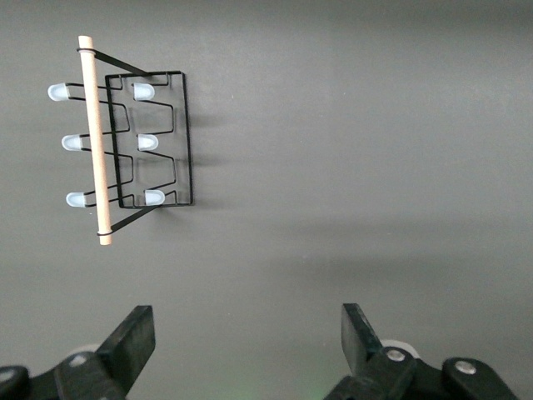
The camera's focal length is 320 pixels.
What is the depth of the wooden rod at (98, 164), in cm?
35.7
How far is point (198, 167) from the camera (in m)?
0.565
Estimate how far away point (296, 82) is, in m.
0.533
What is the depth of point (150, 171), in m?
0.568
